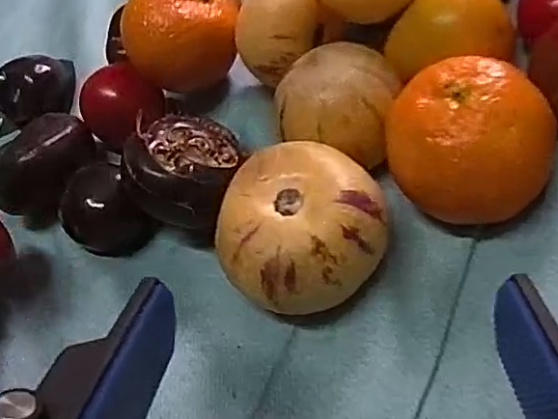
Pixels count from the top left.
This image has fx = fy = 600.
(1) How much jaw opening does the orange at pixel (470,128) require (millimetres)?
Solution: 45 millimetres
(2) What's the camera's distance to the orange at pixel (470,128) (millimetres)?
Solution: 145 millimetres
